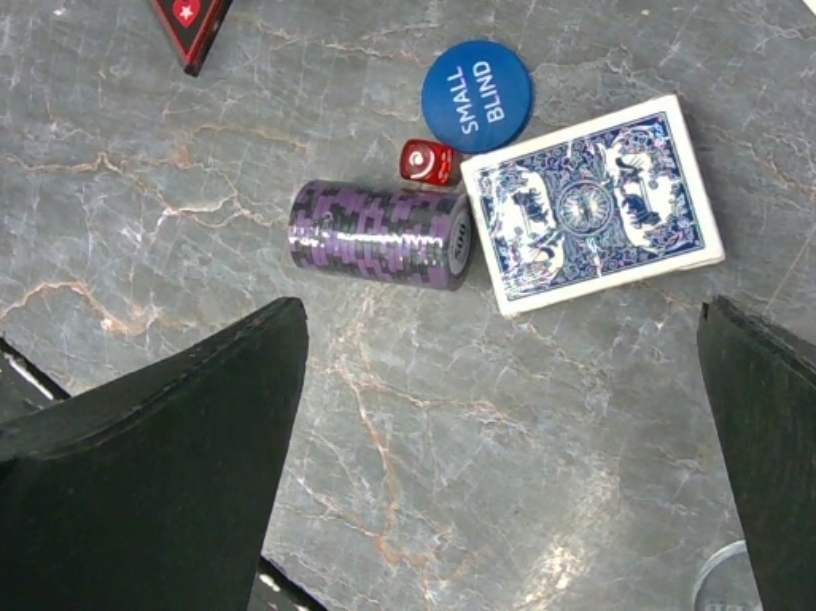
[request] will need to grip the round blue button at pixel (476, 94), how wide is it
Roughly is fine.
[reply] About 2 inches
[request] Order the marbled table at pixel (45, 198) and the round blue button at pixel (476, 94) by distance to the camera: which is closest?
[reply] The round blue button
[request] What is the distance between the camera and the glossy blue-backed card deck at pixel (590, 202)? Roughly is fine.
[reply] About 11 inches
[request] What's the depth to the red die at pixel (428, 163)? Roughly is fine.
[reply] About 11 inches
